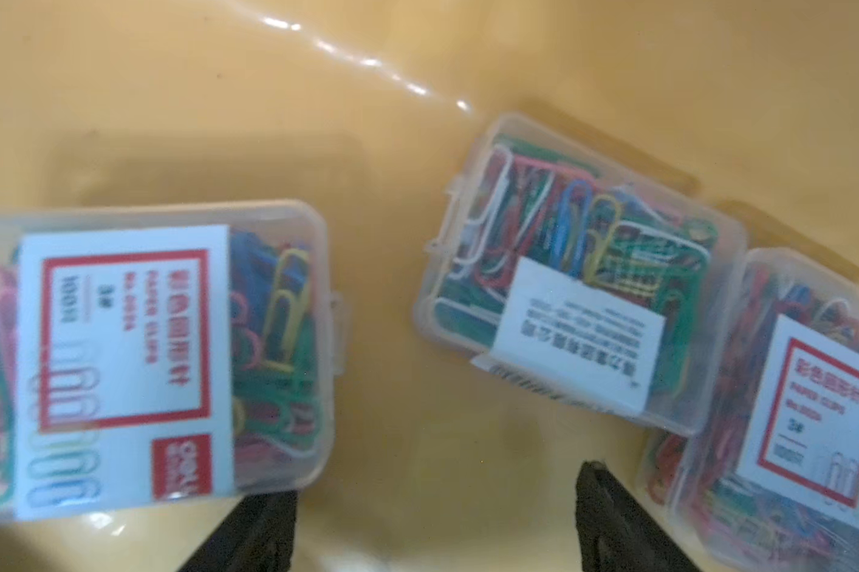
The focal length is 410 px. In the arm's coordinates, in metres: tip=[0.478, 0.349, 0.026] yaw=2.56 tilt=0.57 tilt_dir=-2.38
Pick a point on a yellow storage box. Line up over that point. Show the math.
Yellow storage box: pixel (405, 22)
Going straight down, the gripper lands at: (426, 470)
Error right in the image ~ -0.008 m
Error up in the image ~ 0.101 m
Image right, in the arm's axes = (cos(yaw), sin(yaw)) = (cos(2.56), sin(2.56)) = (-0.836, 0.549)
Image up, in the arm's axes = (-sin(yaw), cos(yaw)) = (-0.549, -0.836)
Move = error right * image right + error up * image up = -0.008 * (-0.836, 0.549) + 0.101 * (-0.549, -0.836) = (-0.049, -0.089) m
New position = tip + move = (0.478, 0.349) + (-0.049, -0.089) = (0.429, 0.260) m
Length of the move = sqrt((-0.049)**2 + (-0.089)**2) = 0.102 m
Lined up before moving (within 0.02 m)? 0.102 >= 0.02, so no
